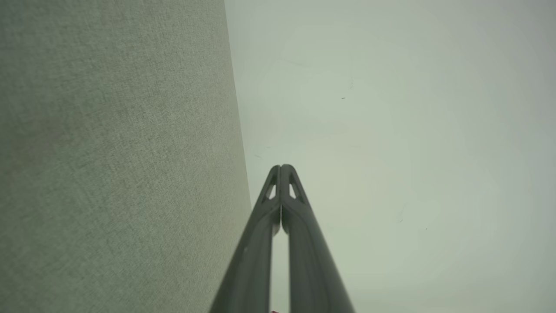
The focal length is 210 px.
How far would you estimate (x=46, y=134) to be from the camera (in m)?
0.109

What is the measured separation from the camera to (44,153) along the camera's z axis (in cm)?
10.8

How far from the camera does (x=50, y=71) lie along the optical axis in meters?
0.110

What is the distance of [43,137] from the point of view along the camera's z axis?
0.353 feet
